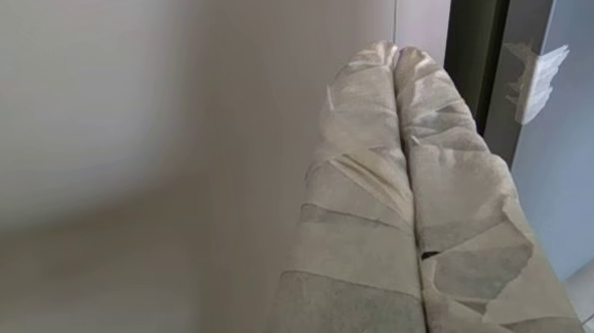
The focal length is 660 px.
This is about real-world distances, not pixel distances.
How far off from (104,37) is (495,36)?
0.38m

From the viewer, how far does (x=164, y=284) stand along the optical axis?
647 millimetres

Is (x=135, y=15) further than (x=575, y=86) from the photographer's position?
No

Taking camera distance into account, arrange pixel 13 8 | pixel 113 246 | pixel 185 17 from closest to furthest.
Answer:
pixel 13 8, pixel 185 17, pixel 113 246

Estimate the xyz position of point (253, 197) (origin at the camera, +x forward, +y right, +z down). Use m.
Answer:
(0.635, -0.040, 0.027)

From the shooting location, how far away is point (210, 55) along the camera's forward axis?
0.49 meters

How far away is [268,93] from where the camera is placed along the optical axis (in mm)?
549

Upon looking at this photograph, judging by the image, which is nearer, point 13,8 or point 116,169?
point 13,8

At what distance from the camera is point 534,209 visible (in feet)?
2.73

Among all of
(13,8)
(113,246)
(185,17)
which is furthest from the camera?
(113,246)

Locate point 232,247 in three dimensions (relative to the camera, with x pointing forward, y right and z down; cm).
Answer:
(67.1, -6.2, 7.8)

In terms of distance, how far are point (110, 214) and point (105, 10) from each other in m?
0.19

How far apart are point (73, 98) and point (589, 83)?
1.689ft

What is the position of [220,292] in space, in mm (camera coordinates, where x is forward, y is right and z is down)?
(716, -79, 130)

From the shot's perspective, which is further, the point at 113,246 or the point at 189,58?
the point at 113,246

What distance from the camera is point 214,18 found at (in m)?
0.47

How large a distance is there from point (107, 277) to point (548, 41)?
441 mm

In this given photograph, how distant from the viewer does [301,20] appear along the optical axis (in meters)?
0.51

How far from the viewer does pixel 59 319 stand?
600 millimetres

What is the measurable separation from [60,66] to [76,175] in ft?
0.33

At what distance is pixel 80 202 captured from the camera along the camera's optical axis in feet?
1.69

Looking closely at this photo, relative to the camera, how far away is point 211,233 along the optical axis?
2.083 feet

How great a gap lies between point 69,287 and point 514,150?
0.45 m
